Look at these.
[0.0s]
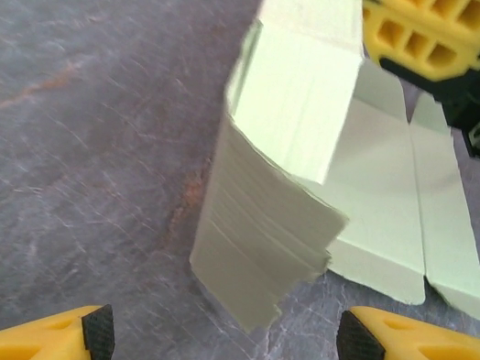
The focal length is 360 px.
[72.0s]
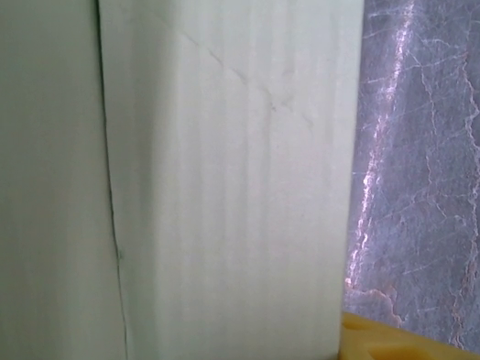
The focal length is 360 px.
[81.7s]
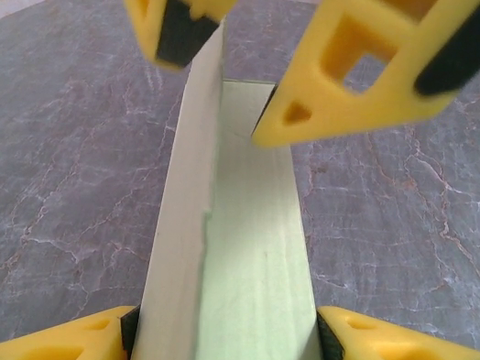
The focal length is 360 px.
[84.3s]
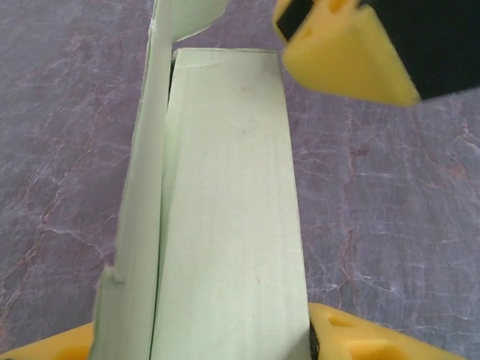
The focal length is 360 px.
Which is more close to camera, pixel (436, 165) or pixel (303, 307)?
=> pixel (303, 307)
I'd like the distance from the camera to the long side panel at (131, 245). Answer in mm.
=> 67
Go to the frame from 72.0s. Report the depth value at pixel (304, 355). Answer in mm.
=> 65
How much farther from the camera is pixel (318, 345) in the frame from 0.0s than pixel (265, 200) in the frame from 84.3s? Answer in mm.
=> 77
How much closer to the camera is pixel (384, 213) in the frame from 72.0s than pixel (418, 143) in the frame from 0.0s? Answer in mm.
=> 126
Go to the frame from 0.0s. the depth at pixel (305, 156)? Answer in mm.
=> 116
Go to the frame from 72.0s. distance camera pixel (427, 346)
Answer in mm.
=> 69
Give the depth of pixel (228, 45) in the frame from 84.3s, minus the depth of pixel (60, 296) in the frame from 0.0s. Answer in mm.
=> 181
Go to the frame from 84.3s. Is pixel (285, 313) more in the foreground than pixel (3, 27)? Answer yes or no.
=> yes
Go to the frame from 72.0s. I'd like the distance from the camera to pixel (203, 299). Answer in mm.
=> 59
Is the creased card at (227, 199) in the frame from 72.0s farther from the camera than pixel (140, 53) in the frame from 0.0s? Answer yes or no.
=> no
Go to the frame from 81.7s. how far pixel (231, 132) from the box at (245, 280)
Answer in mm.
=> 47
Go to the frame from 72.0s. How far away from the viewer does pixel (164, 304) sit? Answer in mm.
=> 58
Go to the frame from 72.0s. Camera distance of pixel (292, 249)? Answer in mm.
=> 61
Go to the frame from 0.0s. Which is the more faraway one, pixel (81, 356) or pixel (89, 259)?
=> pixel (89, 259)
